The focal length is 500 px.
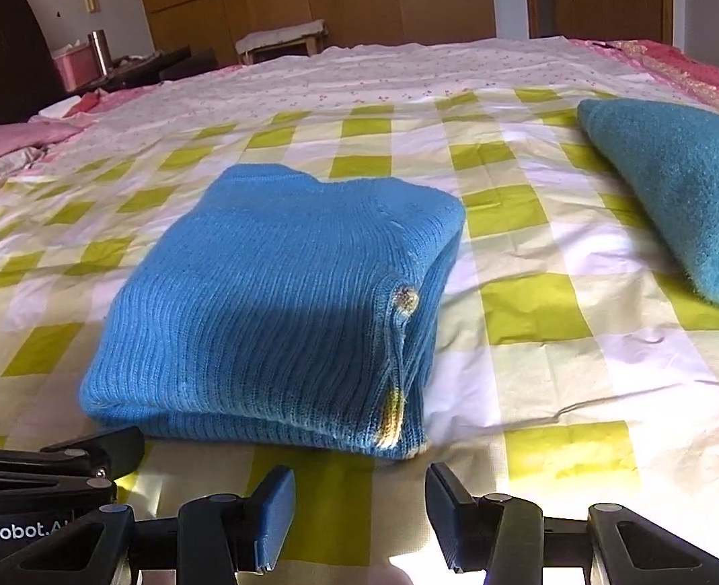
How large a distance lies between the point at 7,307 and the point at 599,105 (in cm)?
56.7

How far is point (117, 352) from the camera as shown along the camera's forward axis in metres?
0.214

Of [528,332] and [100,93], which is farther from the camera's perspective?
[100,93]

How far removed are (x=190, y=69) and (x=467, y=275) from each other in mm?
1695

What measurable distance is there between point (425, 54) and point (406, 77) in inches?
8.05

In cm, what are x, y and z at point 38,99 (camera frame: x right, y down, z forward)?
(-105.3, -67.8, 133.7)

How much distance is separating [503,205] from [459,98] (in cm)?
34.5

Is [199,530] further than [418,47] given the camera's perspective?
No

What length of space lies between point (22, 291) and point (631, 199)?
0.523m

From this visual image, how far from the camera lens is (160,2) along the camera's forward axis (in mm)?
2130

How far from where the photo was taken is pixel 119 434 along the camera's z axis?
0.569ft

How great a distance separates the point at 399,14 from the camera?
210.5 cm

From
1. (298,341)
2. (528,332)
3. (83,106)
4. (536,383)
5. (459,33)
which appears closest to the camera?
(298,341)

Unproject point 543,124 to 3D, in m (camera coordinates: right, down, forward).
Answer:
(0.198, -0.187, 0.502)

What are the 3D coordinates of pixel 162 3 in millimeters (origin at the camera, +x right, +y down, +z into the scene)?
(-994, -1515, 2136)

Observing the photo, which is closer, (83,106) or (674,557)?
(674,557)

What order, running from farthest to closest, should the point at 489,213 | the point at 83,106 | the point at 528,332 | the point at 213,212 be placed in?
the point at 83,106
the point at 489,213
the point at 213,212
the point at 528,332

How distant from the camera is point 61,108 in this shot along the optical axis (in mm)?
1301

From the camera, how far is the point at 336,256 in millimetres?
235

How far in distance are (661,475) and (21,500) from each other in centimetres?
22.0

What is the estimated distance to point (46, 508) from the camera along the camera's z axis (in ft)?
0.338

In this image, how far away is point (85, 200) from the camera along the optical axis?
527 millimetres

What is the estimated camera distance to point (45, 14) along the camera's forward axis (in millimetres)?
1462
